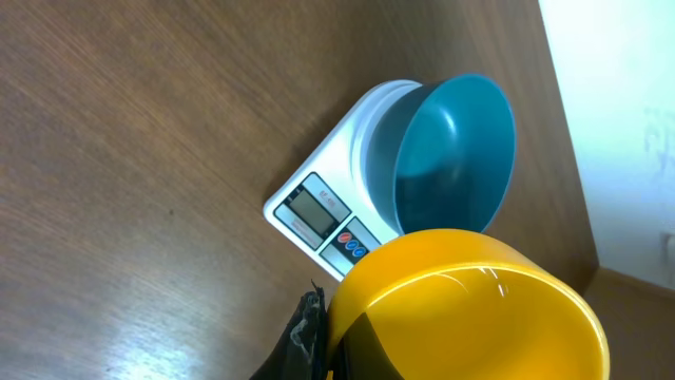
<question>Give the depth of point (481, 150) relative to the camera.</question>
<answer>37.1 cm</answer>
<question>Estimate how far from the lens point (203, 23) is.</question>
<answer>26.0 cm</answer>
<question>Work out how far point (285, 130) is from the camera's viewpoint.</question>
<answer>31.9 cm</answer>
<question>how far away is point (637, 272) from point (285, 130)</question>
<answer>97.7 cm</answer>
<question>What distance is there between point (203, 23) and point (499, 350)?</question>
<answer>28.1 cm</answer>
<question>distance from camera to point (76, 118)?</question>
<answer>23.2 cm</answer>
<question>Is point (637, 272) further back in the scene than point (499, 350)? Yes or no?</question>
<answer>Yes</answer>
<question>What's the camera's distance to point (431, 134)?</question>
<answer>37.0 cm</answer>
